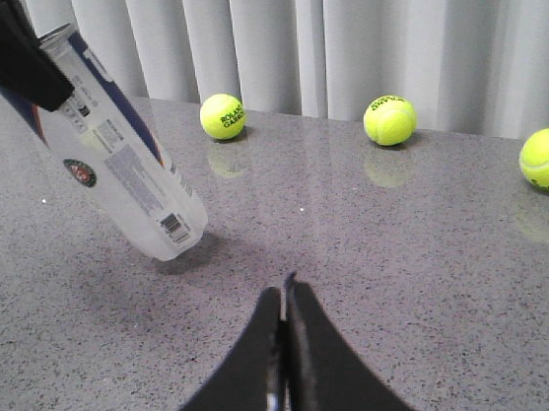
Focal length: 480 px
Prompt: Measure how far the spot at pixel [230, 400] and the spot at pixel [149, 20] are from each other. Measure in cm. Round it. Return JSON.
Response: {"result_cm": 92}

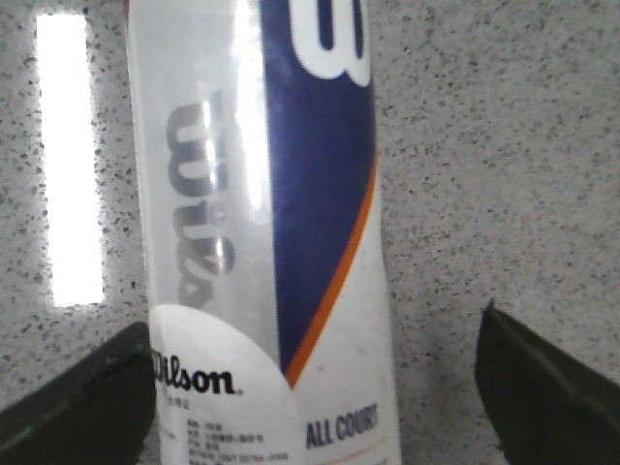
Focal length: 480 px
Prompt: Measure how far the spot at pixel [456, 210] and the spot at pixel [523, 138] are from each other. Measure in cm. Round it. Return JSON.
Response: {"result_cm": 5}

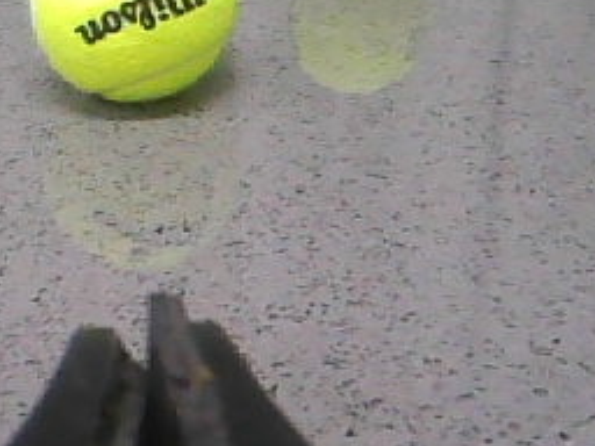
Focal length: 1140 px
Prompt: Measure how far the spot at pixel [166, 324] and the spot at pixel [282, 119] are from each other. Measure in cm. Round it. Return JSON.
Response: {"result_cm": 26}

